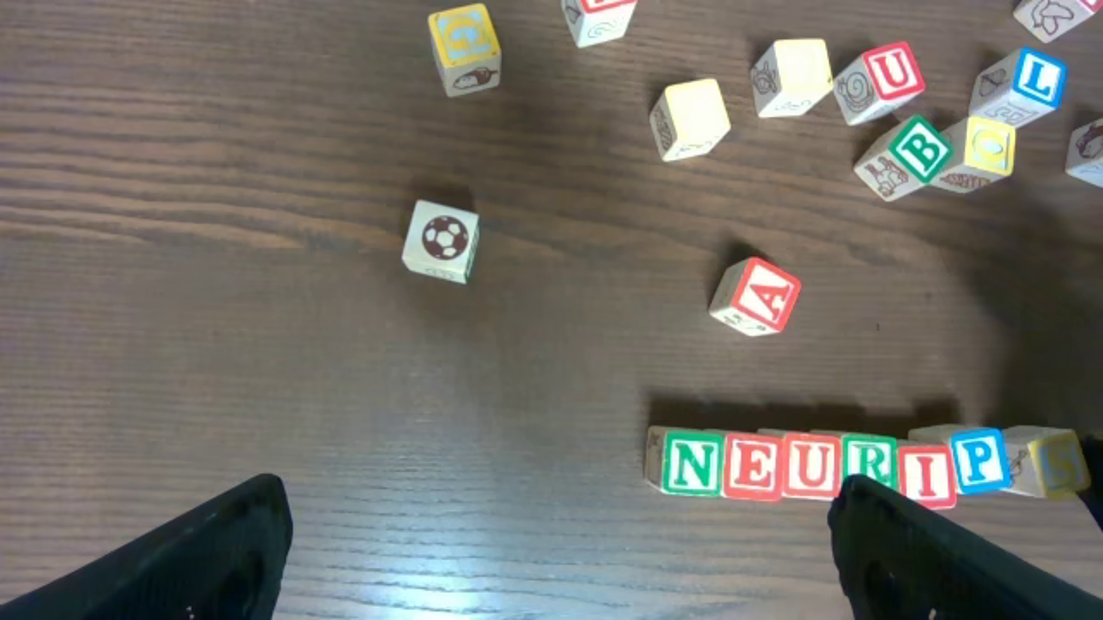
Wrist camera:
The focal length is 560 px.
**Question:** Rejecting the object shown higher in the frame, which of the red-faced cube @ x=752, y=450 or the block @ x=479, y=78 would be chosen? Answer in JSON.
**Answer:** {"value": "the red-faced cube"}

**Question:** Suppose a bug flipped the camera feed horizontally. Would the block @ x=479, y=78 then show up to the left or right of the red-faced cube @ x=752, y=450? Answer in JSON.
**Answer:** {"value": "right"}

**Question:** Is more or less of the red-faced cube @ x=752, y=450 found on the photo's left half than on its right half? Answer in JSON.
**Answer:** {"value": "less"}

